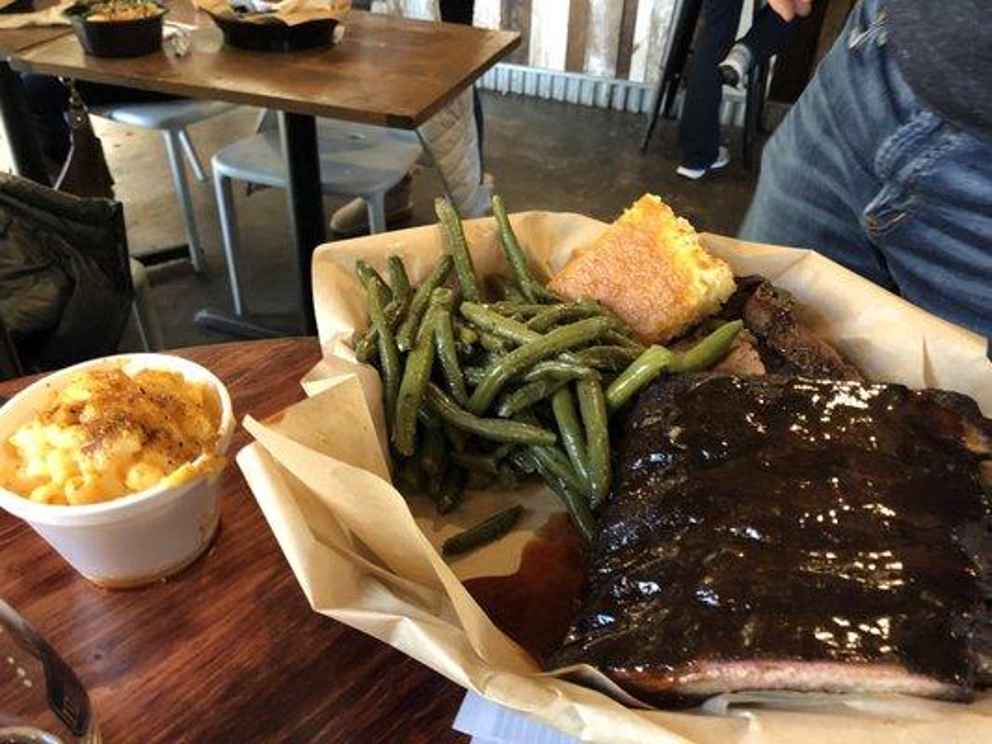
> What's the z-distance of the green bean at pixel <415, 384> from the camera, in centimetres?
45 centimetres or so.
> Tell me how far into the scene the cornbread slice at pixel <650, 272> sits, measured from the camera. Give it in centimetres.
Maybe 49 centimetres.
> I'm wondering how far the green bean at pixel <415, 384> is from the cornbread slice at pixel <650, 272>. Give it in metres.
Approximately 0.12 metres.
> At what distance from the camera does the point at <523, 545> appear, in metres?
Approximately 0.44 metres.
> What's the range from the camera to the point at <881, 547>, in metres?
Around 0.37 metres.
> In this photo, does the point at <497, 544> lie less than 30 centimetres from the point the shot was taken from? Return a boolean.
False
